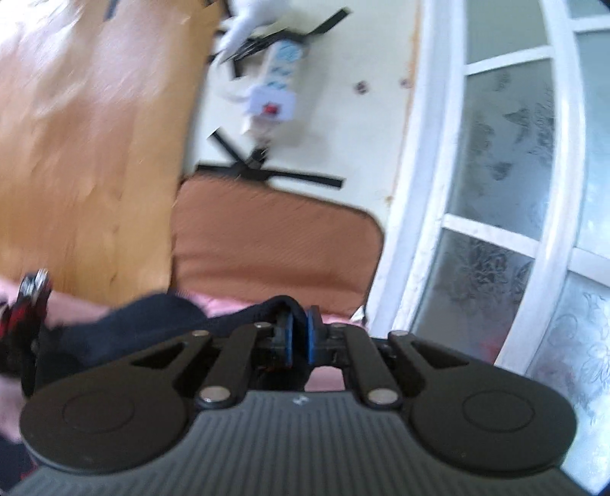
For this image, determine the depth of the brown cushion located at (x=275, y=244). Roughly is fine. Don't use digits.
forty-one centimetres
If I drew a straight line from the brown cushion located at (x=275, y=244) to the white power strip located at (x=275, y=99), how long would it be? Roughly is fine. Don't use digits.
twenty-one centimetres
What depth would a depth sensor at the camera report for the point at (x=438, y=287)? Roughly is fine. Don't use digits.
thirty-nine centimetres
Work out how far the point at (x=198, y=190) is from the camera's viewpoint. Roughly is fine. Don't use digits.
thirty-seven centimetres
